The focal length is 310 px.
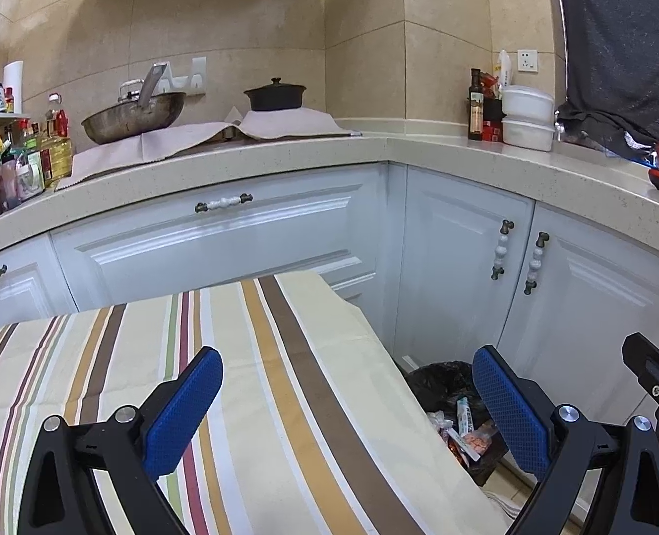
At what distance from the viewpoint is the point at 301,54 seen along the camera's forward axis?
101.7 cm

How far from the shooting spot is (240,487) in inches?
8.17

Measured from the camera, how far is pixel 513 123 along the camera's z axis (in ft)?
2.39

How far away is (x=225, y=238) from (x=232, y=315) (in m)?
0.24

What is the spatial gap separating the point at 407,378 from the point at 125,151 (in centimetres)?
82.0

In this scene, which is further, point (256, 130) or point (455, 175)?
point (256, 130)

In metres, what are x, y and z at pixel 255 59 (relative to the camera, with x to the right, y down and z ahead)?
(-0.295, -0.790, 0.948)

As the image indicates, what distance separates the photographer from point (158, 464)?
61mm

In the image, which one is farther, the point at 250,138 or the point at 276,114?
the point at 276,114

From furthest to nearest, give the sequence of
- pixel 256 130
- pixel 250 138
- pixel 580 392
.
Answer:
pixel 256 130, pixel 250 138, pixel 580 392

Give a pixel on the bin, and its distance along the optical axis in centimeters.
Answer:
(440,381), 62.7 centimeters

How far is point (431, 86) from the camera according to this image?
2.560 feet

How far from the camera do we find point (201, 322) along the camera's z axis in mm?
426

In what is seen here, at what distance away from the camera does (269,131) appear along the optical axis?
0.66 meters

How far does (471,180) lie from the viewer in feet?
1.74

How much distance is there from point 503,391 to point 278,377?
28.8 centimetres

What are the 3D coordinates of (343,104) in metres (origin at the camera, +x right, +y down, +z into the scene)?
(0.047, -0.615, 1.042)

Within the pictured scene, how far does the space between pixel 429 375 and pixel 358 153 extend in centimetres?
52.9

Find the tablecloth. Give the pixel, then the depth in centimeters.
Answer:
[268,390], 31.3 centimeters
